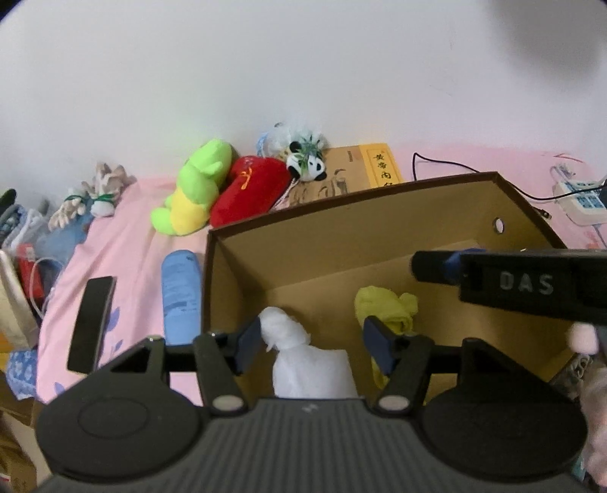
What's the depth of the spot at pixel (380, 220) in this frame? (Unit: cm) Round it.
Looks like 28cm.

what's the real distance the spot at pixel (463, 388) to the spot at pixel (325, 289)
(Unit: cm) Round it.
Just about 26cm.

camera to the spot at pixel (437, 275) distance pls
(Unit: cm) Round it.
13cm or so.

Estimate the true distance between the spot at pixel (318, 189) and the spot at pixel (437, 275). (Unit: cm) Round it.
I'd say 31cm.

Is the spot at pixel (218, 98) or is the spot at pixel (463, 388) the farther one from the camera?
That's the spot at pixel (218, 98).

Could you figure out which of the spot at pixel (290, 380) and the spot at pixel (318, 189) is farther away?
My answer is the spot at pixel (318, 189).

